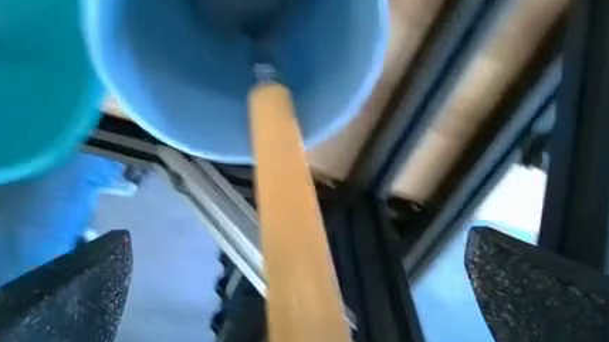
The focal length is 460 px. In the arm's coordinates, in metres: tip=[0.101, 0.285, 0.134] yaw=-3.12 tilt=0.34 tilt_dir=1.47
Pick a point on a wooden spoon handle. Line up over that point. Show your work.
Wooden spoon handle: at (293, 240)
Where the gripper would land: (300, 227)
Error right in the picture ≈ -0.002 m
Error up in the picture ≈ -0.003 m
Picture right, in the arm's axes = (cos(yaw), sin(yaw)) = (cos(-3.12), sin(-3.12)) = (-1.000, -0.022)
Picture up, in the arm's axes = (-sin(yaw), cos(yaw)) = (0.022, -1.000)
Move = error right × picture right + error up × picture up = -0.002 × (-1.000, -0.022) + (-0.003) × (0.022, -1.000) = (0.002, 0.003) m
New position = tip + move = (0.101, 0.285) + (0.002, 0.003) = (0.103, 0.288) m
Length of the move = √(0.002² + 0.003²) = 0.004 m
Lined up to begin with (within 0.02 m)? 0.004 < 0.02, so yes
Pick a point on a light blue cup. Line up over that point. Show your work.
Light blue cup: at (229, 29)
Where the gripper would land: (300, 227)
Error right in the picture ≈ -0.027 m
Error up in the picture ≈ 0.006 m
Picture right, in the arm's axes = (cos(yaw), sin(yaw)) = (cos(-3.12), sin(-3.12)) = (-1.000, -0.022)
Picture up, in the arm's axes = (-sin(yaw), cos(yaw)) = (0.022, -1.000)
Move = error right × picture right + error up × picture up = -0.027 × (-1.000, -0.022) + 0.006 × (0.022, -1.000) = (0.027, -0.005) m
New position = tip + move = (0.101, 0.285) + (0.027, -0.005) = (0.128, 0.280) m
Length of the move = √(0.027² + (-0.005)²) = 0.027 m
Lined up to begin with (within 0.02 m)? 0.027 ≥ 0.02, so no
